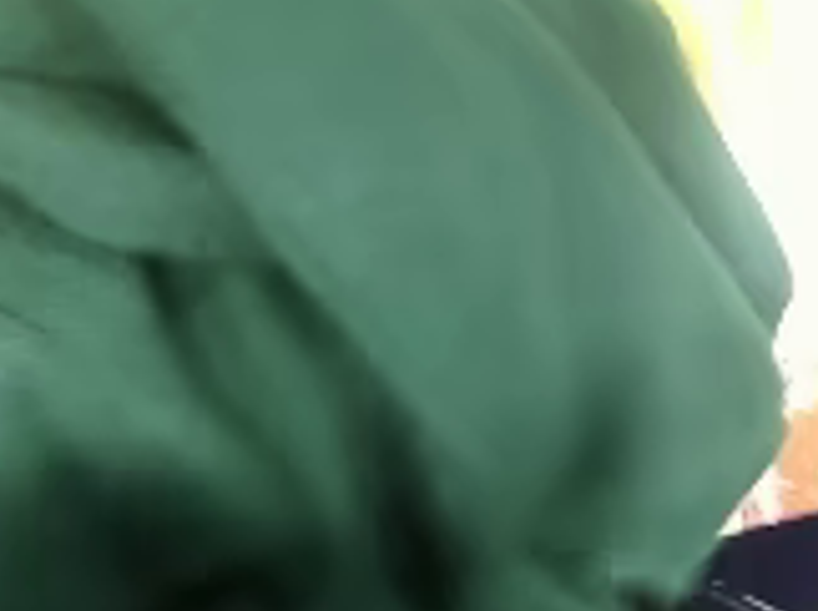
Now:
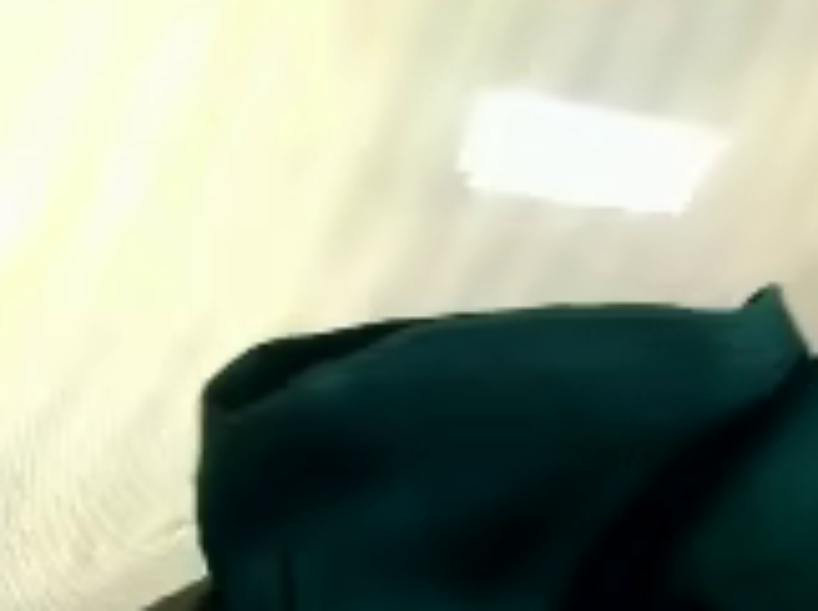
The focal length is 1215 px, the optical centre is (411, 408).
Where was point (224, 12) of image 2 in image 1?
out of view
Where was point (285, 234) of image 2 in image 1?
out of view
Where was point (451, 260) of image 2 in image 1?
out of view
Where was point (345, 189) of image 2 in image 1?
out of view
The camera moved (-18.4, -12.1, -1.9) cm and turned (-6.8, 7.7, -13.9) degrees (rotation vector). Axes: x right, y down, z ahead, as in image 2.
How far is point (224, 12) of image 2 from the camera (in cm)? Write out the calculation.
Match in image 1: out of view, so can't triangulate
Depth ≈ 13.6 cm
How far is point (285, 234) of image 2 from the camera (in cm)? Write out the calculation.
Match in image 1: out of view, so can't triangulate
Depth ≈ 15.3 cm
